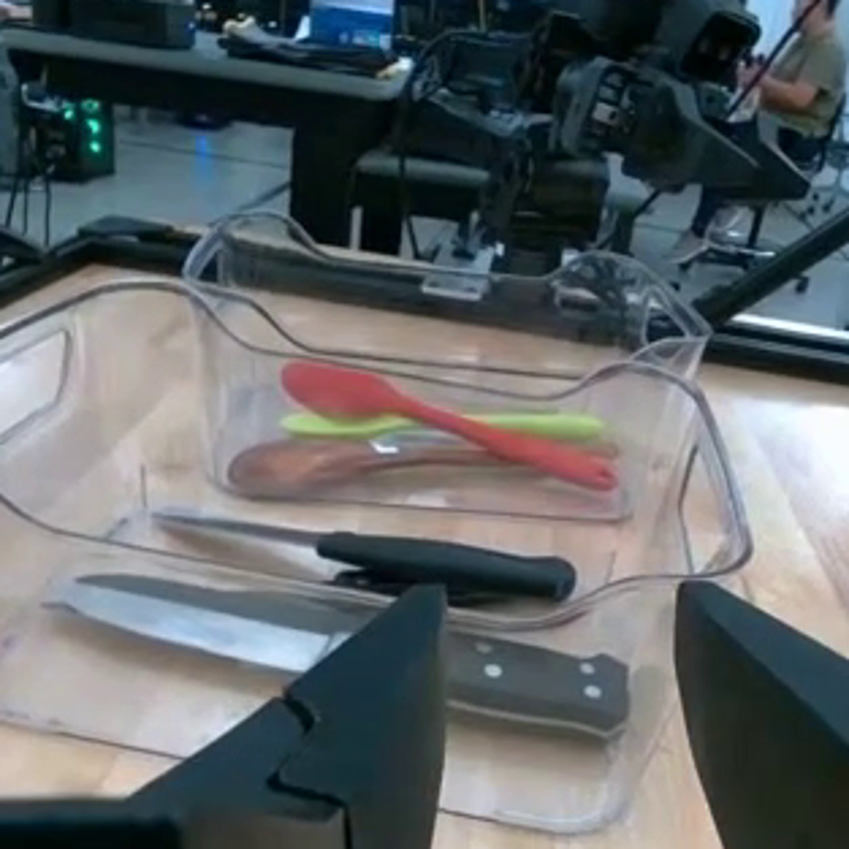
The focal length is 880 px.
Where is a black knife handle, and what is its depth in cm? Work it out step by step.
Location: (416, 560)
Edge pixels: (315, 547), (573, 582)
Apparent size = √((573 - 315)² + (582 - 547)²) = 260 px
True size ≈ 11.0 cm
Distance from the camera = focal length × true size / apparent size = 880 × 11.0 / 260 = 37.2 cm
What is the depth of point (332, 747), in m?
0.065
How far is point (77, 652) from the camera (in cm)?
31.7
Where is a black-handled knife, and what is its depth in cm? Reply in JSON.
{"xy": [516, 682], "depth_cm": 30.8}
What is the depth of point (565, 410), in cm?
58.8
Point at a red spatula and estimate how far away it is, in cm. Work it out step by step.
Location: (337, 391)
Edge pixels: (283, 376), (613, 467)
Apparent size = √((613 - 283)² + (467 - 376)²) = 342 px
True size ≈ 19.5 cm
Distance from the camera = focal length × true size / apparent size = 880 × 19.5 / 342 = 50.2 cm
